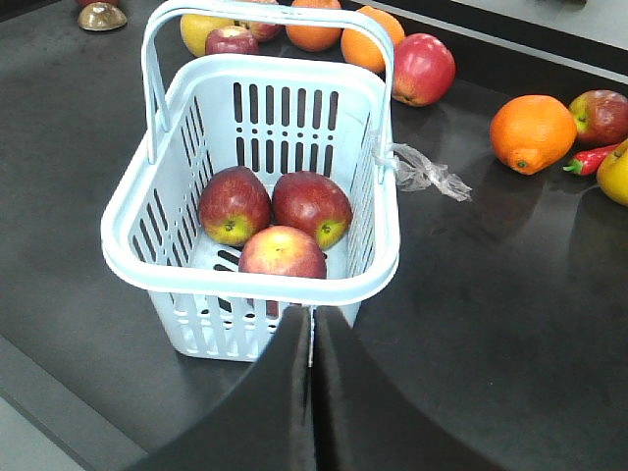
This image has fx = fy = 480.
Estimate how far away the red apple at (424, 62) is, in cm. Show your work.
Physical size ≈ 9.4 cm
Opposite edges: (423, 105), (426, 34)
Size in the image = √((426 − 423)² + (105 − 34)²) = 71 px
Depth = focal length × physical size ÷ size in the image = 480 × 9.4 ÷ 71 = 63.5 cm
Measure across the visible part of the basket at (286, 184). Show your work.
Physical size ≈ 19.8 cm
Opposite edges: (125, 172), (396, 193)
Size in the image = √((396 − 125)² + (193 − 172)²) = 272 px
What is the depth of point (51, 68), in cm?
73.1
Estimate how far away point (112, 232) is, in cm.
31.9
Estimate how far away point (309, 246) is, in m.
0.424
